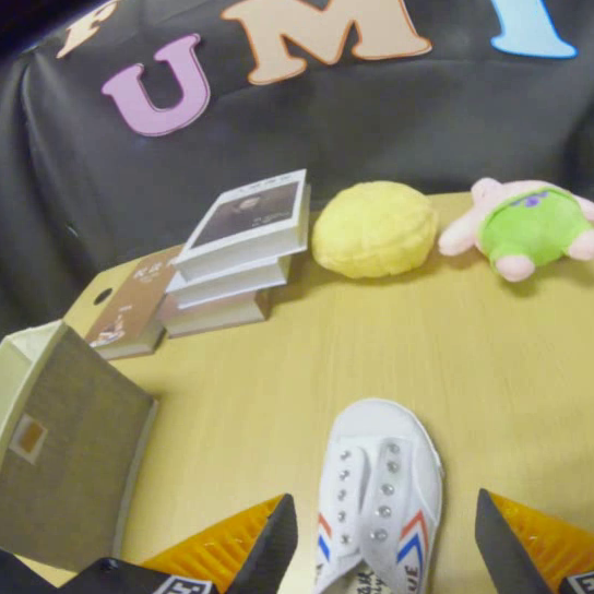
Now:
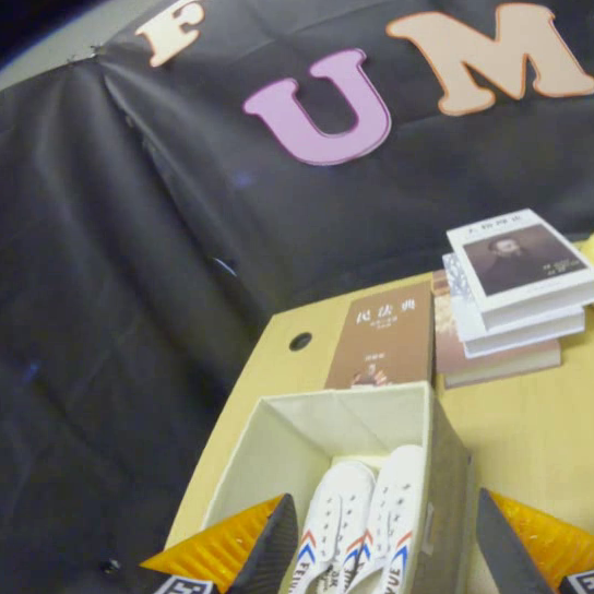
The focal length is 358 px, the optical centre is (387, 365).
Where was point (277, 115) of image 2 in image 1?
[124, 95]
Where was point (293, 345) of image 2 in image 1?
[97, 299]
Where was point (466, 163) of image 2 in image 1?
[273, 128]
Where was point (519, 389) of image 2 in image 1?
[216, 341]
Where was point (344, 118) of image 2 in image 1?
[173, 94]
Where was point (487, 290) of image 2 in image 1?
[195, 243]
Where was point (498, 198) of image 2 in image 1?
[301, 161]
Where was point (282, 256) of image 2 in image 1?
[114, 219]
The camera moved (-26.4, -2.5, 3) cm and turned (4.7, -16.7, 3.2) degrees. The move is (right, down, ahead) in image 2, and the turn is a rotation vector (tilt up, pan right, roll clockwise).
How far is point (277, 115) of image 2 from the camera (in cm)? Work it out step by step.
In image 1: (124, 95)
Lens distortion: too large to triangulate
Estimated depth ≈ 59.4 cm
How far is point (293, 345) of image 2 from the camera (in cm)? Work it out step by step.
In image 1: (97, 299)
Lens distortion: too large to triangulate
Estimated depth ≈ 75.6 cm
